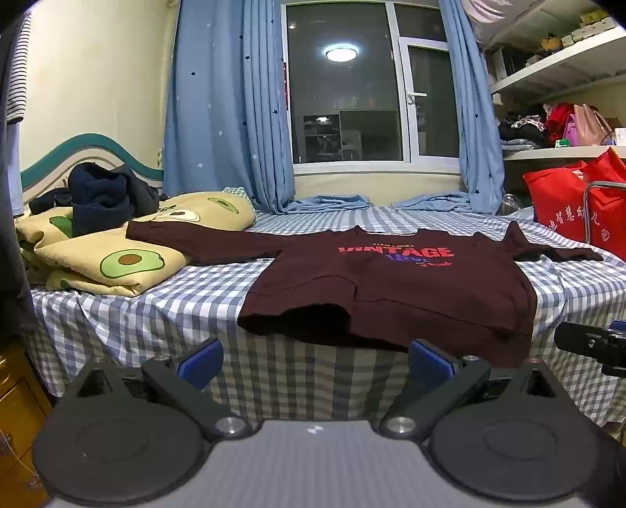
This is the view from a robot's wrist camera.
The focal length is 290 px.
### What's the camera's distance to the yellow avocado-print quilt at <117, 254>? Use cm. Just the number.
51.2

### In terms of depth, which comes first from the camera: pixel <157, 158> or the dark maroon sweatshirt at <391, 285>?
dark maroon sweatshirt at <391, 285>

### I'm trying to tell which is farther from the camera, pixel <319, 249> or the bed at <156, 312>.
pixel <319, 249>

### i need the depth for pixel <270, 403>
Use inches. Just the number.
17.9

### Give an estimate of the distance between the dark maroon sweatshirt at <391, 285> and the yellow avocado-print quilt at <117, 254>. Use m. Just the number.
0.547

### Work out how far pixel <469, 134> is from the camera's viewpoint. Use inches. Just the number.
56.3

